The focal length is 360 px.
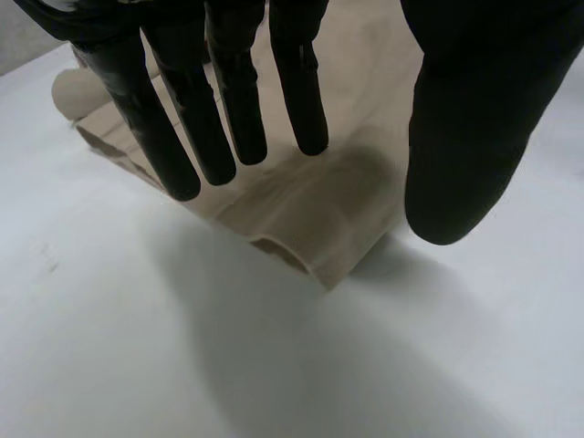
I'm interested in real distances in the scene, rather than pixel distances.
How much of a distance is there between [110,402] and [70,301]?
0.201 feet

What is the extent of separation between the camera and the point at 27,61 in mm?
605

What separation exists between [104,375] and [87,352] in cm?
1.6

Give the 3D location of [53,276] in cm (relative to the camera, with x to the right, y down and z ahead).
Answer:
(-13.0, 3.0, 19.3)

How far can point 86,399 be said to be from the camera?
5.88 inches

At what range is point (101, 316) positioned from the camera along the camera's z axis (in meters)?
0.173

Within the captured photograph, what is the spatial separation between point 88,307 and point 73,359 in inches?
0.99

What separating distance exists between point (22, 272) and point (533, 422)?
249 millimetres

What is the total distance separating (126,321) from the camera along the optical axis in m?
0.170

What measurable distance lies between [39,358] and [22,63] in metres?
0.648

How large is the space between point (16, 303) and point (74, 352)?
0.167 feet

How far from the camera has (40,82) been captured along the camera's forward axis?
52.0 centimetres

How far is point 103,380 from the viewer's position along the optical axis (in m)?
0.153

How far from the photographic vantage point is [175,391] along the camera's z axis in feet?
0.480

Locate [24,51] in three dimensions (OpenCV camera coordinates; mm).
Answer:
(-453, -288, 599)

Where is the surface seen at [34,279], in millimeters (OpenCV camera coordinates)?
(-141, 31, 193)

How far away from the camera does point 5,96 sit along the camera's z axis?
1.701ft

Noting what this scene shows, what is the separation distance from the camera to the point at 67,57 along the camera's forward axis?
22.52 inches
